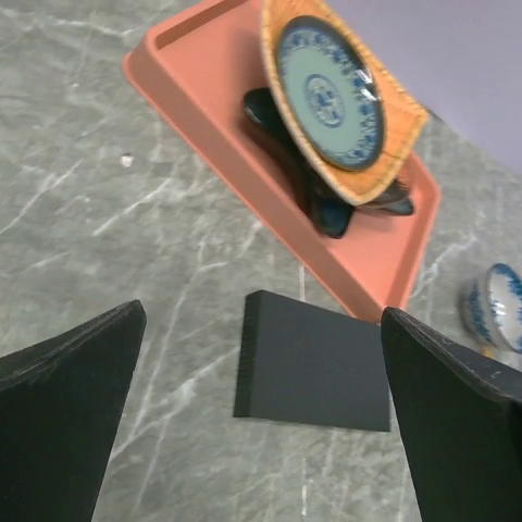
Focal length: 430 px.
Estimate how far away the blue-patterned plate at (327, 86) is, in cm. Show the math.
True span ≈ 14.9 cm
Opposite edges: (290, 21), (371, 163)
Span in the image = √((371 − 290)² + (163 − 21)²) = 163 px
Depth = focal length × true span / span in the image = 430 × 14.9 / 163 = 39.3 cm
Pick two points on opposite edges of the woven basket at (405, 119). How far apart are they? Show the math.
True span ≈ 19.1 cm
Opposite edges: (261, 22), (398, 171)
Span in the image = √((398 − 261)² + (171 − 22)²) = 202 px
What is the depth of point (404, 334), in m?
0.12
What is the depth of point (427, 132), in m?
0.66
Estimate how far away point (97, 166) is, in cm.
31.6
